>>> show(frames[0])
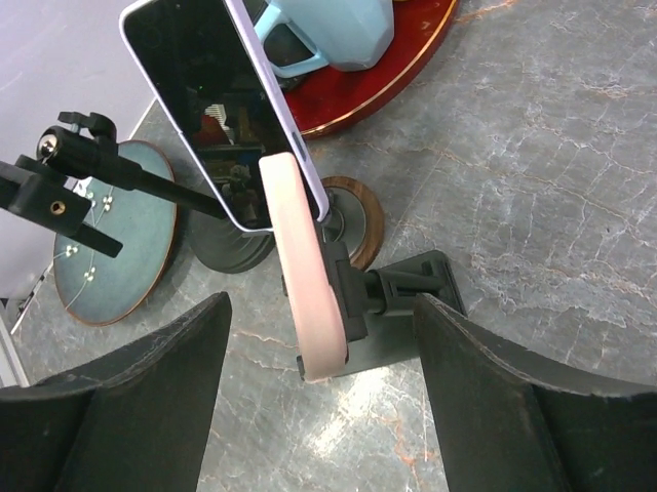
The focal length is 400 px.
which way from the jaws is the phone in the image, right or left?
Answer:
left
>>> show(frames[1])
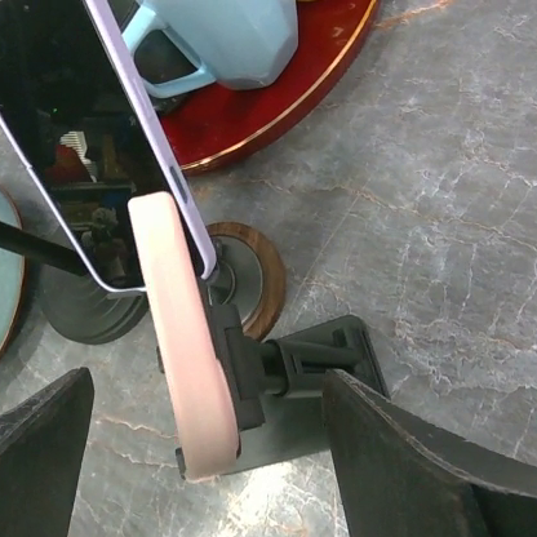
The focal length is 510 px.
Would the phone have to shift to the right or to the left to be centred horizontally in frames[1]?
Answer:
right
